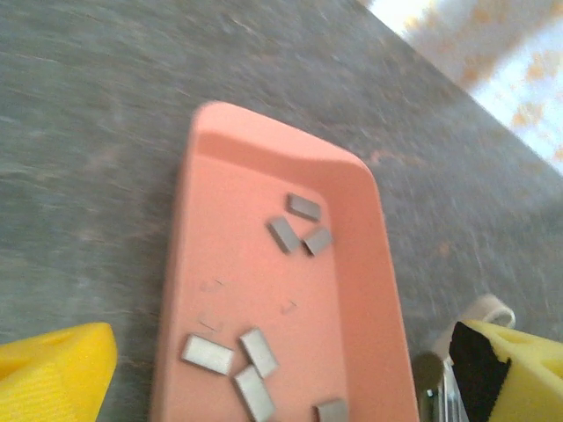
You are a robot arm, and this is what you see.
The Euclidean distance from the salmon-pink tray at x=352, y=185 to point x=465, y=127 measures 35.9 cm.
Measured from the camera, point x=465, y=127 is 50.8 cm away.
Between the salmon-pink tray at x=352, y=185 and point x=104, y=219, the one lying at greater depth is the salmon-pink tray at x=352, y=185.
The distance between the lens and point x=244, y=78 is 27.6 cm.
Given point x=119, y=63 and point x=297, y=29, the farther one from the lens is point x=297, y=29.
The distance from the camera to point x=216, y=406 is 16.4 cm.
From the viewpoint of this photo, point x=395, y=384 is 18.7 cm away.
